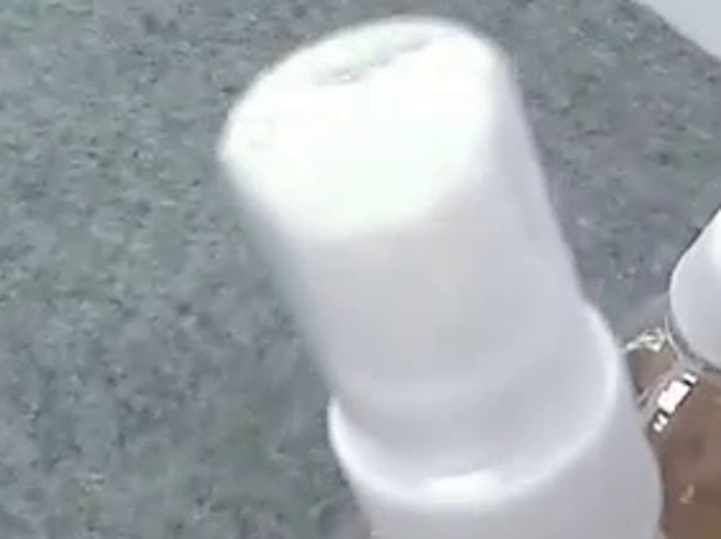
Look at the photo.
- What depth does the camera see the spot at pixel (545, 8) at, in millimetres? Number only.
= 399
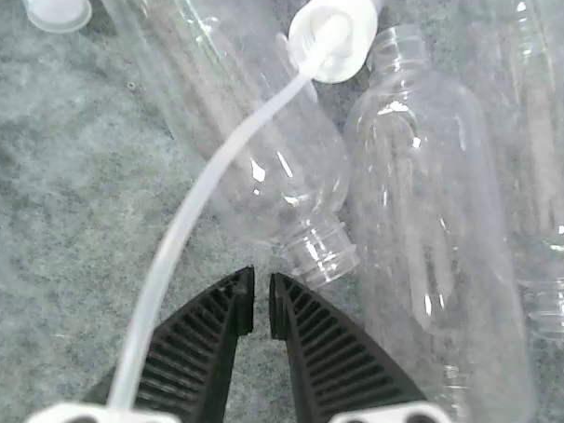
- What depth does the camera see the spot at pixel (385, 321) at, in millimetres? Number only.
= 145
